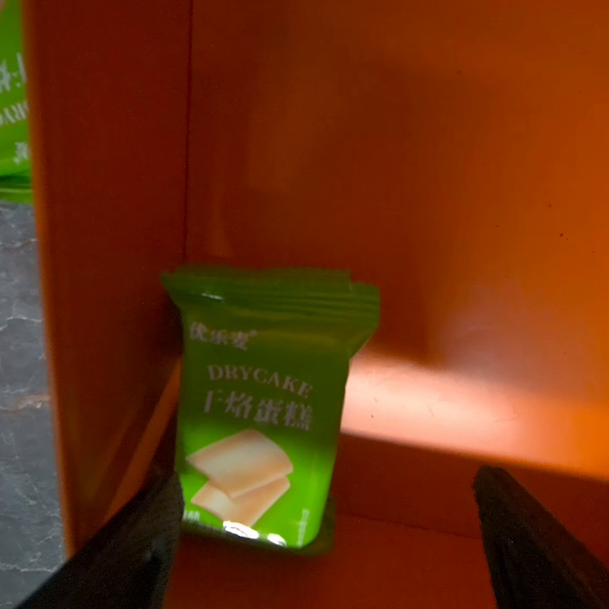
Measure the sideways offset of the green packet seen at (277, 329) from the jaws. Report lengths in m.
left by 0.013 metres

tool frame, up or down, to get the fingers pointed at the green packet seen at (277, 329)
up

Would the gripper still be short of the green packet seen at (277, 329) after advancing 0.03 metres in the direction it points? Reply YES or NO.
NO

